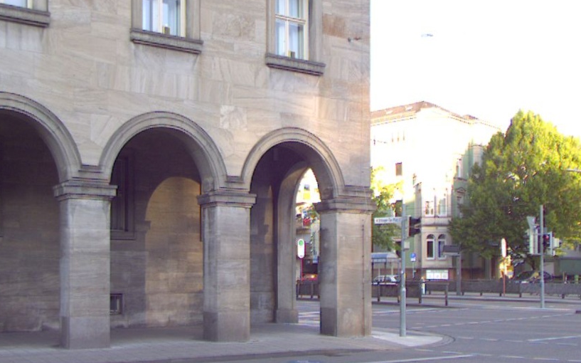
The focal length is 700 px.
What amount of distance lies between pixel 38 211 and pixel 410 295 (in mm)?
25874

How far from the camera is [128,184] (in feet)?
61.6

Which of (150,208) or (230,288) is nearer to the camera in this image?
(230,288)

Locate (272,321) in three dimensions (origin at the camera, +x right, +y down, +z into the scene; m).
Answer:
(-0.52, 3.84, 19.94)

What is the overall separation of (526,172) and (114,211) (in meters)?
48.8

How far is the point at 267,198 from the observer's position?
21545mm

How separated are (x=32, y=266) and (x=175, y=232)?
4.20 meters

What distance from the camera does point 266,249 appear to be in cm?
2134

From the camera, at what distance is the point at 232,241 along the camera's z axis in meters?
16.6

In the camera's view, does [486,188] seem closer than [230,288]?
No

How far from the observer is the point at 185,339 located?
15303mm

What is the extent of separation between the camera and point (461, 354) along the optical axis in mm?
14367

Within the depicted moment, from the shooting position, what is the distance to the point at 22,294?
16736mm

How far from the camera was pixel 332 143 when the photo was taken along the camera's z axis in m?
18.8

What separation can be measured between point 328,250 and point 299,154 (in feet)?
8.41

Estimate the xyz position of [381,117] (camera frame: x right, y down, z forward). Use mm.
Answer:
(8828, -6008, 72439)

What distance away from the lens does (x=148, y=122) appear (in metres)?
15.7

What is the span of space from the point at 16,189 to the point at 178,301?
5375mm

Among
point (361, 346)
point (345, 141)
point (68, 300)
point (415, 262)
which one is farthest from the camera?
point (415, 262)

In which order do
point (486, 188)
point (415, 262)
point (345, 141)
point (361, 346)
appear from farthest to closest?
point (415, 262), point (486, 188), point (345, 141), point (361, 346)

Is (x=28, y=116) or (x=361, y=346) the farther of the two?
(x=361, y=346)

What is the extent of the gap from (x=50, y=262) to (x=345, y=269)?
7.70 meters

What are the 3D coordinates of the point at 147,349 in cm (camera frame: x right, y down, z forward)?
(-288, 322, 1364)
